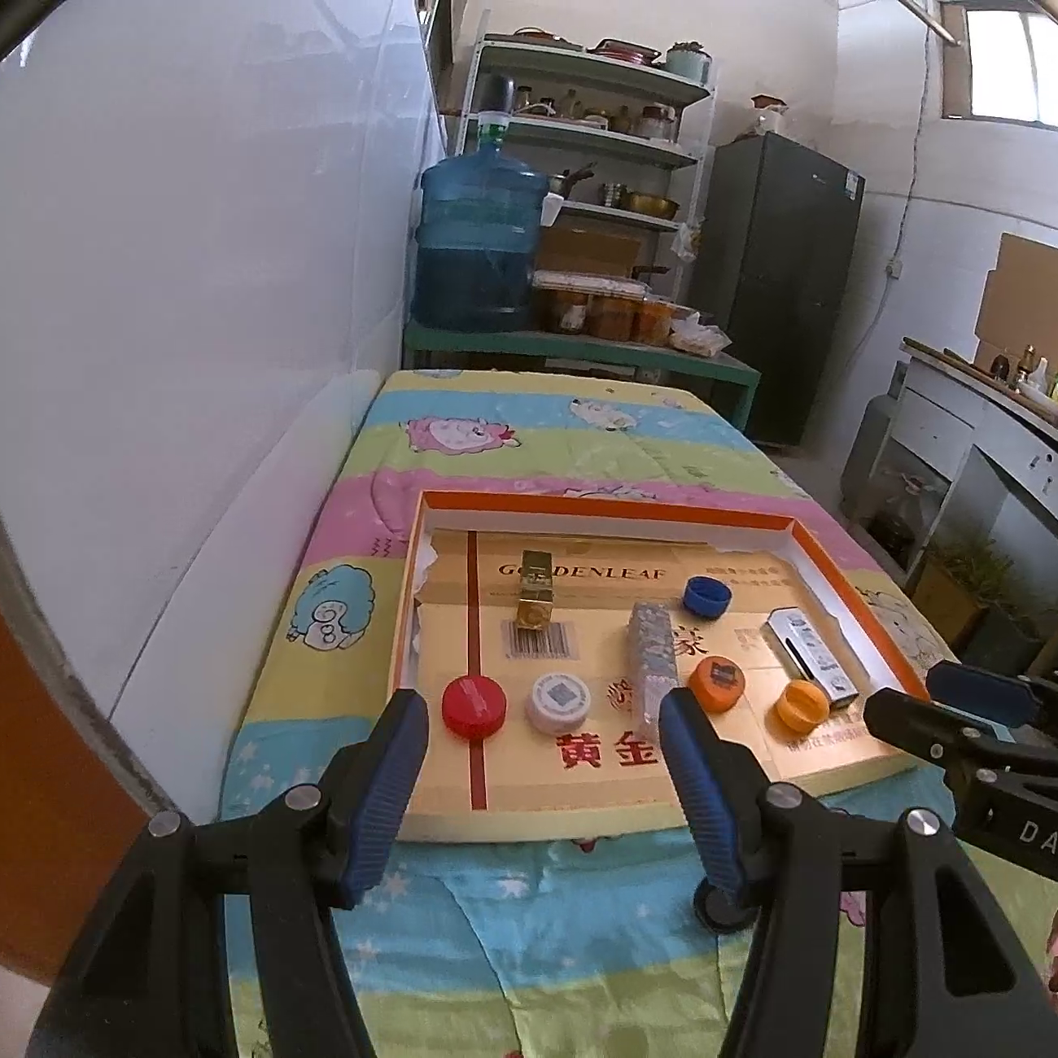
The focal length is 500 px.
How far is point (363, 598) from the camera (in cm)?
28.4
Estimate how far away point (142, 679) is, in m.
0.130
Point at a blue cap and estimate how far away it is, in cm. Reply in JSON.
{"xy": [708, 596], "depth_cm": 30.1}
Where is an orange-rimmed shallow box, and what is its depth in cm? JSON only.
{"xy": [522, 784], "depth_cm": 20.3}
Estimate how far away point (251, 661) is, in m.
0.232
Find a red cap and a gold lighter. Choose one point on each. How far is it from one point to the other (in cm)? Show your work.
Red cap: at (473, 703), depth ~ 21.7 cm
Gold lighter: at (536, 563), depth ~ 29.5 cm
Difference in the image plane ~ 6.9 cm
Depth difference = 29.5 - 21.7 = 7.8 cm
Distance = sqrt(difference in the image plane**2 + depth difference**2) = sqrt(6.9**2 + 7.8**2) = 10.4 cm
